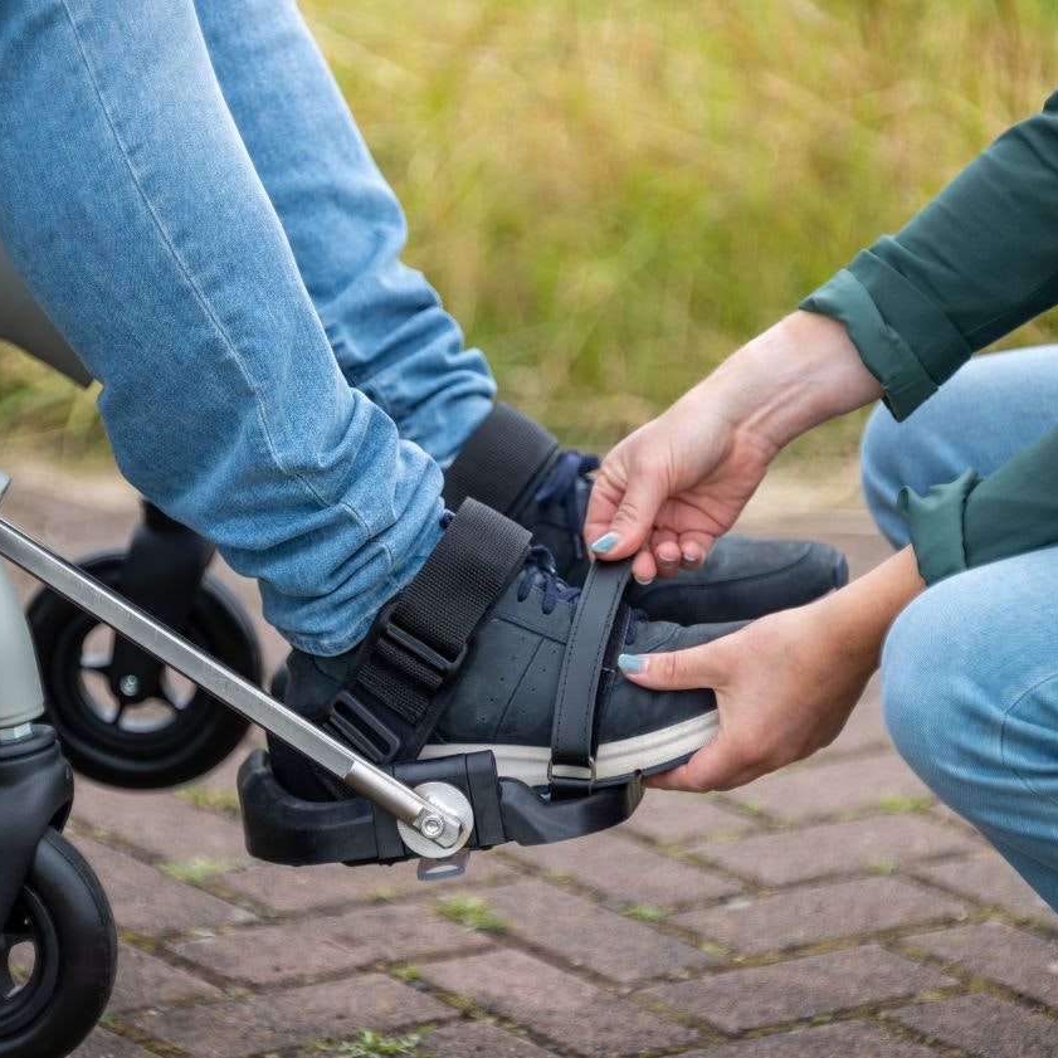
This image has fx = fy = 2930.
Looking through the camera, the heel cup at pixel 378,830 is about 6.1ft away.
The photo places the point at 213,463 at a depth of 5.9ft.
The estimated depth of the foot strap over shoe at pixel 429,637 from the camera is 6.0ft.
Along the camera's viewing axis, the navy blue sneaker at pixel 560,522 is 6.7ft out.
In this image, the depth of the chrome metal rod at pixel 219,681 is roughly 6.0ft.
The depth at the point at 807,895 is 7.4ft.
From the lens, the point at 381,320 is about 6.6ft away.
Seen from the camera, the point at 608,776 lies at a depth of 6.1ft.
